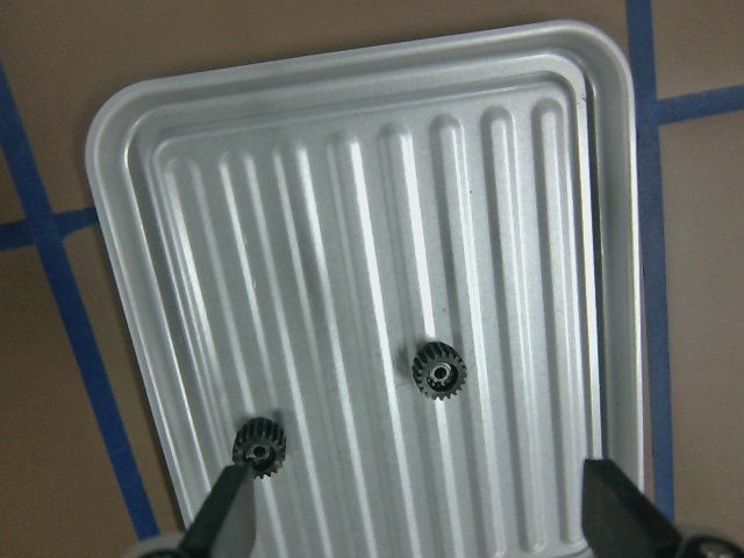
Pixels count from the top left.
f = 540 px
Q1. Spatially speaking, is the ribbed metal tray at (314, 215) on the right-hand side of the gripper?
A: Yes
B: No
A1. B

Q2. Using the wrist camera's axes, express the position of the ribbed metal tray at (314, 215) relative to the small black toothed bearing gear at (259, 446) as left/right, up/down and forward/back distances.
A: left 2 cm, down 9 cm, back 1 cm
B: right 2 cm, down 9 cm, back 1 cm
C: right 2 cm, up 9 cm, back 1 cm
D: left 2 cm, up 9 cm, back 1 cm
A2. C

